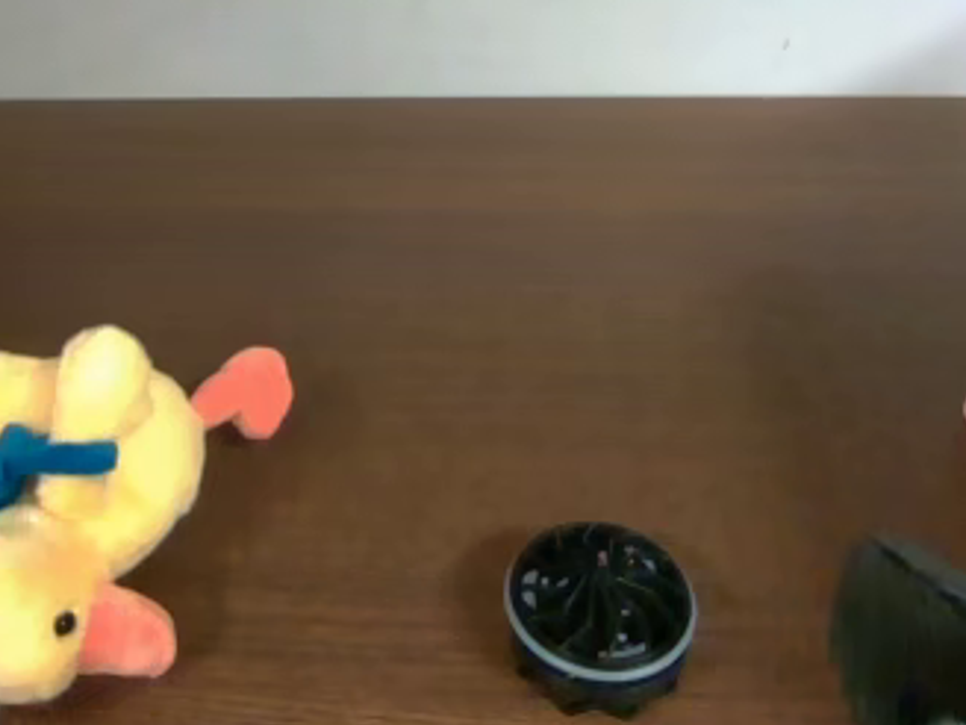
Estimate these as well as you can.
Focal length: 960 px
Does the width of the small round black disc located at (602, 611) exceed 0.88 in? yes
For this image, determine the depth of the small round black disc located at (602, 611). around 26.2 cm
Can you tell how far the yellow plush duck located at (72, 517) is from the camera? around 26.9 cm
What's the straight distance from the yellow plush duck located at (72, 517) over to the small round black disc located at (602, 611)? around 15.0 cm
